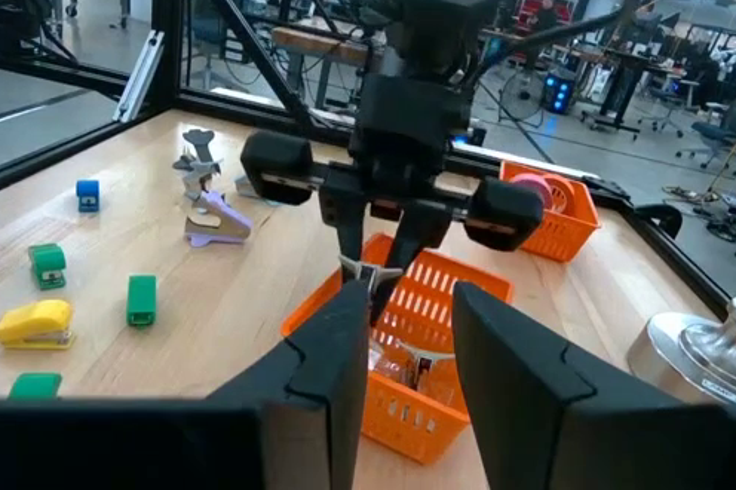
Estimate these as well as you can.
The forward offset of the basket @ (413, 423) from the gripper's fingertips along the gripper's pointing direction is 4 in.
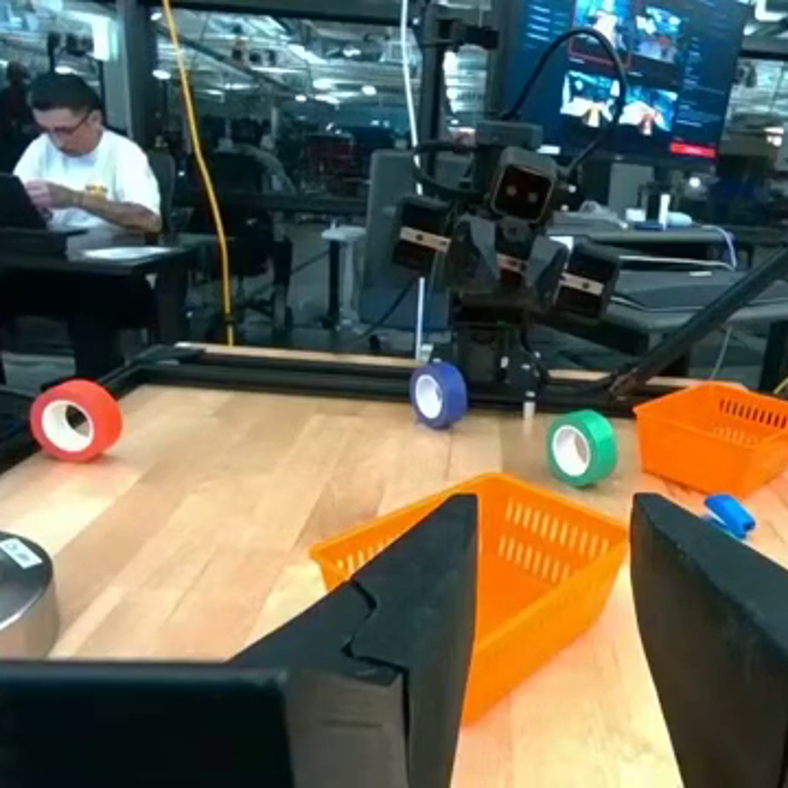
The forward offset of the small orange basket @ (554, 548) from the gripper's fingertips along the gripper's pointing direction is 11 in.
